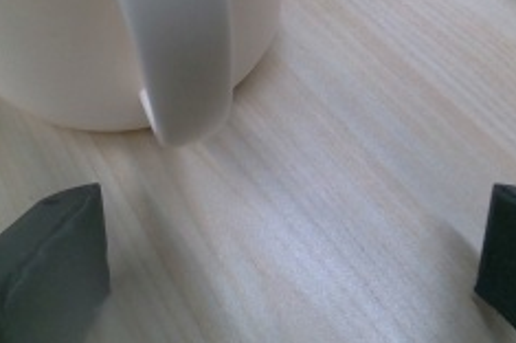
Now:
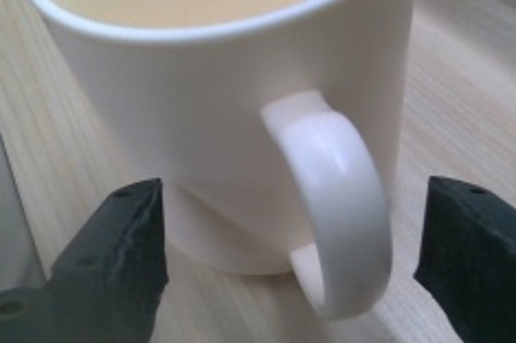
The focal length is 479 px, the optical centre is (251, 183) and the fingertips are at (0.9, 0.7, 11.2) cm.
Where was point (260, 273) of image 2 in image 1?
[112, 129]
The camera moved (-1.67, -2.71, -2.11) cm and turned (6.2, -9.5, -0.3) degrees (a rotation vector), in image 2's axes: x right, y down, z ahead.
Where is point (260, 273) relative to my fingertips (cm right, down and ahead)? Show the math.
Same point in image 1: (112, 129)
Lens distortion: small
Without the rotation = (112, 129) rotated by (-6.2, 9.5, 0.3) degrees = (196, 182)
Disparity in y = 182 − 273 = -91 px
Pixels from centre = 182 − 183 = -1 px
Depth = (focal length × move down − pixels from centre × move ahead) / disparity = (479 × (-2.71) − (-1) × (-2.11)) / (-91) = (-1298.09 − 2.11) / (-91) = -1300.2 / (-91) = 14.3 cm
Right of the camera = (x − centre x) × depth / focal length = (260 − 251) × 14.3 / 479 = 0.3 cm
Down from the camera = (y − centre y) × depth / focal length = (273 − 183) × 14.3 / 479 = 2.7 cm
From the fingertips = (right, down, depth) − fingertips = (0.3, 2.7, 14.3) − (0.9, 0.7, 11.2) = (-0.6, 2.0, 3.1) cm
Between the fingers? no
